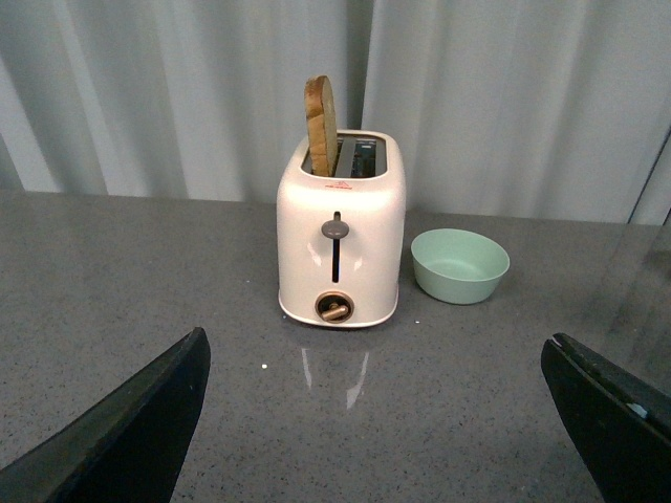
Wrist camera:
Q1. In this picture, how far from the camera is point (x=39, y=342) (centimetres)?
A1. ~43.9 centimetres

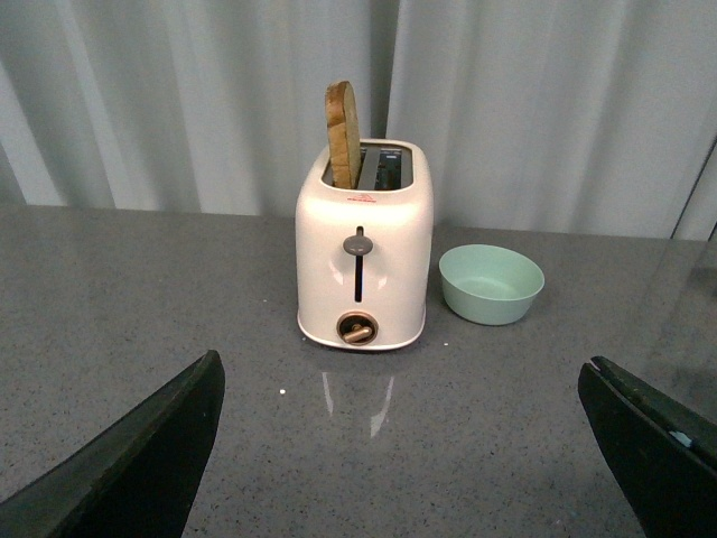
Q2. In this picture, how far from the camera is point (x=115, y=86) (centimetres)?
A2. ~64.0 centimetres

